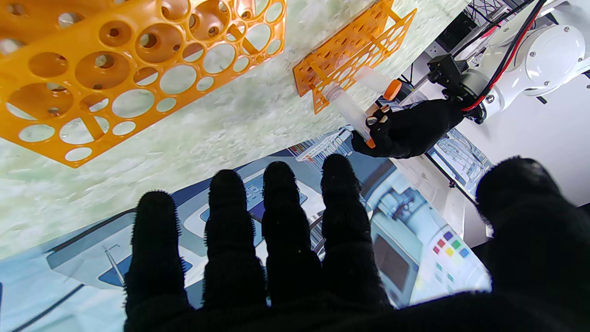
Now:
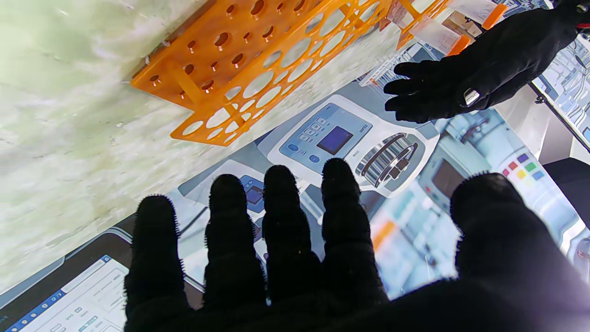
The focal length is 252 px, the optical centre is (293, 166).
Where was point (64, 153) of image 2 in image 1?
out of view
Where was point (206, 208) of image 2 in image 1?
[82, 286]
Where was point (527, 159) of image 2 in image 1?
[451, 237]
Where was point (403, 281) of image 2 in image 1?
out of view
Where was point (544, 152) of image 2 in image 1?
[466, 235]
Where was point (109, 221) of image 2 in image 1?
out of view
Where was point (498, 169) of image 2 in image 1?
[428, 246]
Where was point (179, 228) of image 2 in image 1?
[30, 316]
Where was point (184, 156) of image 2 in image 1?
[38, 195]
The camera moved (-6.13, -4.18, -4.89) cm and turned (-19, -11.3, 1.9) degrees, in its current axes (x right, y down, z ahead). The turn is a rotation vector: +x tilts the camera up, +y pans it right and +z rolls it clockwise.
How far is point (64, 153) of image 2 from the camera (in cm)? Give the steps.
In image 1: out of view, so can't triangulate
Depth ≈ 19.6 cm
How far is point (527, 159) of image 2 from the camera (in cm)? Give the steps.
In image 1: (451, 237)
Lens distortion: small
With the camera's turn undone = (451, 237) rotated by (19, 11.3, -1.9) degrees = (524, 149)
Shift in y = 149 − 159 = -10 px
Pixels from centre = 149 − 166 = -17 px
Depth = (focal length × move down − pixels from centre × move ahead) ÷ shift = (252 × (-4.18) − (-17) × (-4.89)) ÷ (-10) = (-1053.36 − 83.13) ÷ (-10) = -1136.49 ÷ (-10) = 113.6 cm
